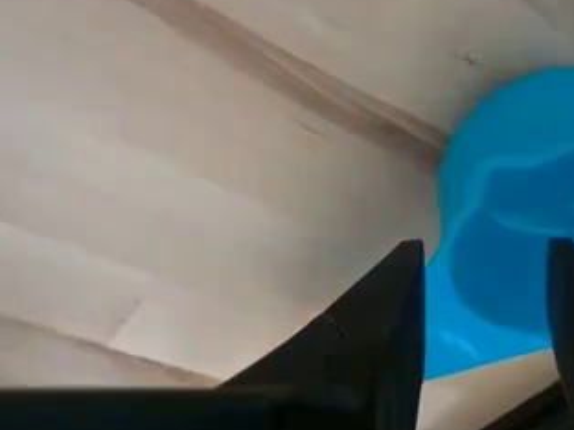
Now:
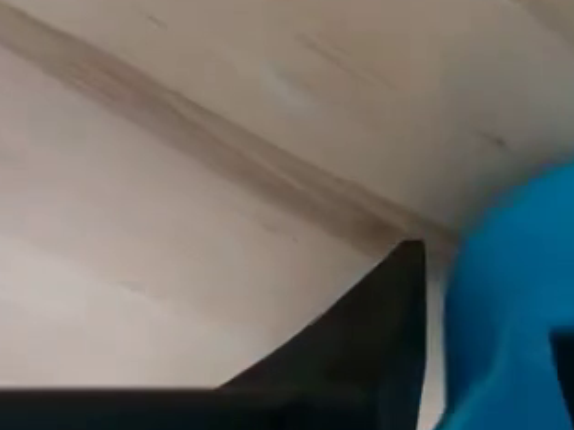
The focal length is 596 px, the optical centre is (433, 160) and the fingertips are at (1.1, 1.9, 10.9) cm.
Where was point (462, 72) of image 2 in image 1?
[440, 11]
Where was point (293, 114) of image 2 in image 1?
[324, 42]
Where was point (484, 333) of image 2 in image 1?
[466, 187]
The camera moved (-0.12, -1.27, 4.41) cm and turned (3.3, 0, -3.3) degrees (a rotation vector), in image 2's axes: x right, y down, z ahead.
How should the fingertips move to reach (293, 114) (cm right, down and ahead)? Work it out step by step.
Match in image 1: (324, 42)
Lens distortion: small
Without the rotation = (324, 42) rotated by (-3.3, 0, 3.3) degrees = (331, 71)
Disparity in y = 71 - 114 = -43 px
Pixels from centre = 71 - 160 = -89 px
Depth = (focal length · move down - pixels from centre · move ahead) / disparity = (596 · (-1.27) - (-89) · 4.41) / (-43) = (-756.92 - (-392.49)) / (-43) = -364.43 / (-43) = 8.5 cm
Right of the camera = (x - centre x) · depth / focal length = (293 - 433) · 8.5 / 596 = -2.0 cm
Down from the camera = (y - centre y) · depth / focal length = (114 - 160) · 8.5 / 596 = -0.7 cm
From the fingertips = (right, down, depth) - fingertips = (-2.0, -0.7, 8.5) - (1.1, 1.9, 10.9) = (-3.1, -2.6, -2.4) cm
If I closed now, would that point be between the fingertips? no
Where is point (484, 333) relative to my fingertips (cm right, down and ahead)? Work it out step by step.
Match in image 1: (466, 187)
Lens distortion: small
Without the rotation = (466, 187) rotated by (-3.3, 0, 3.3) degrees = (464, 223)
Disparity in y = 223 - 333 = -110 px
Pixels from centre = 223 - 160 = 63 px
Depth = (focal length · move down - pixels from centre · move ahead) / disparity = (596 · (-1.27) - 63 · 4.41) / (-110) = (-756.92 - 277.83) / (-110) = -1034.75 / (-110) = 9.4 cm
Right of the camera = (x - centre x) · depth / focal length = (484 - 433) · 9.4 / 596 = 0.8 cm
Down from the camera = (y - centre y) · depth / focal length = (333 - 160) · 9.4 / 596 = 2.7 cm
From the fingertips = (right, down, depth) - fingertips = (0.8, 2.7, 9.4) - (1.1, 1.9, 10.9) = (-0.3, 0.8, -1.5) cm
If I closed now, would that point be between the fingertips? yes
